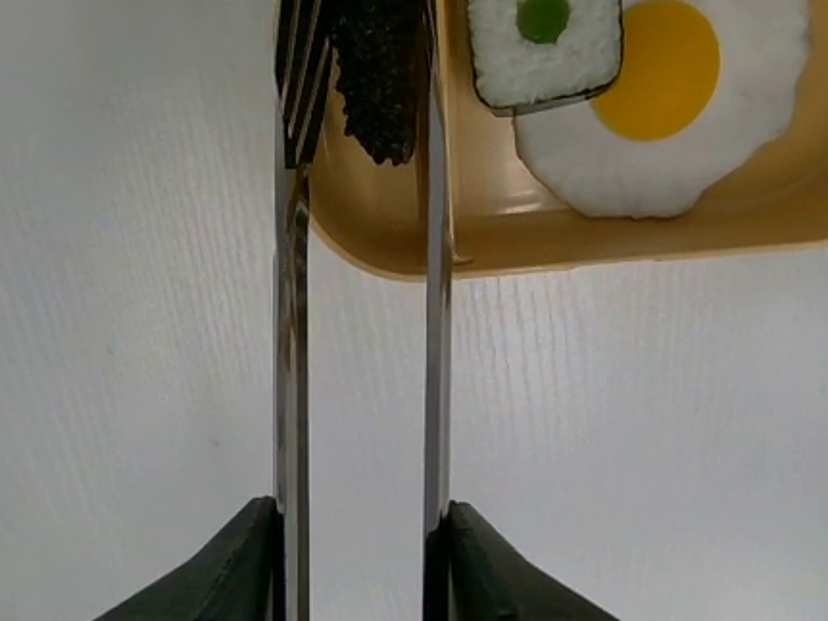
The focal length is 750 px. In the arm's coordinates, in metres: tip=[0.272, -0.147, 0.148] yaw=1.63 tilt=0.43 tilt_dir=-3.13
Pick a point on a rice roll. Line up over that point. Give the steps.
Rice roll: pixel (540, 10)
Spot straight below the gripper: (361, 315)
Error right in the picture: about 0.048 m
Error up in the picture: about 0.097 m
Picture right, in the arm's axes = (cos(yaw), sin(yaw)) = (cos(1.63), sin(1.63)) = (-0.059, 0.998)
Picture up, in the arm's axes = (-sin(yaw), cos(yaw)) = (-0.998, -0.059)
Move = error right * picture right + error up * picture up = 0.048 * (-0.059, 0.998) + 0.097 * (-0.998, -0.059) = (-0.100, 0.042) m
New position = tip + move = (0.272, -0.147) + (-0.100, 0.042) = (0.172, -0.105) m
Length of the move = sqrt((-0.100)^2 + 0.042^2) = 0.108 m
Lined up to begin with (within 0.02 m)? 0.108 >= 0.02, so no
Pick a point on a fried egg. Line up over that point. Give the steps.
Fried egg: pixel (715, 22)
Spot straight below the gripper: (361, 315)
Error right in the picture: about 0.105 m
Error up in the picture: about 0.097 m
Picture right, in the arm's axes = (cos(yaw), sin(yaw)) = (cos(1.63), sin(1.63)) = (-0.059, 0.998)
Picture up, in the arm's axes = (-sin(yaw), cos(yaw)) = (-0.998, -0.059)
Move = error right * picture right + error up * picture up = 0.105 * (-0.059, 0.998) + 0.097 * (-0.998, -0.059) = (-0.103, 0.099) m
New position = tip + move = (0.272, -0.147) + (-0.103, 0.099) = (0.169, -0.048) m
Length of the move = sqrt((-0.103)^2 + 0.099^2) = 0.143 m
Lined up to begin with (within 0.02 m)? 0.143 >= 0.02, so no
